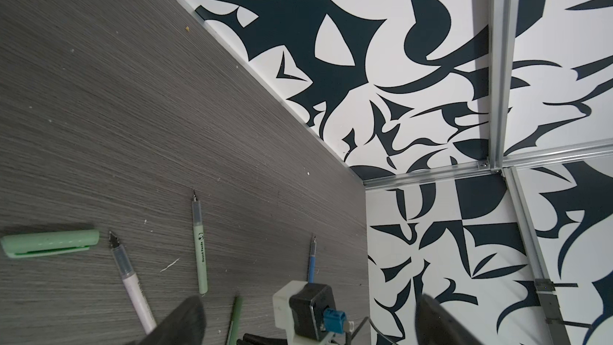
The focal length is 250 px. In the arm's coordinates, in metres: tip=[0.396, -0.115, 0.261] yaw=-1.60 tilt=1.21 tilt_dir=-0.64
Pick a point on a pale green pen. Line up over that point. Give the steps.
Pale green pen: at (198, 228)
Where the gripper would land: (69, 298)
Error right in the image ≈ 0.105 m
Error up in the image ≈ 0.073 m
Image right, in the arm's axes = (cos(yaw), sin(yaw)) = (cos(-1.60), sin(-1.60)) = (-0.029, -1.000)
Image up, in the arm's axes = (-sin(yaw), cos(yaw)) = (1.000, -0.029)
Move = error right · image right + error up · image up = 0.105 · (-0.029, -1.000) + 0.073 · (1.000, -0.029) = (0.070, -0.107) m
Goal = tip + move = (0.396, -0.115) + (0.070, -0.107) = (0.466, -0.222) m
Distance to move = √(0.070² + (-0.107)²) = 0.128 m
Lined up already (within 0.02 m)? 0.128 ≥ 0.02, so no
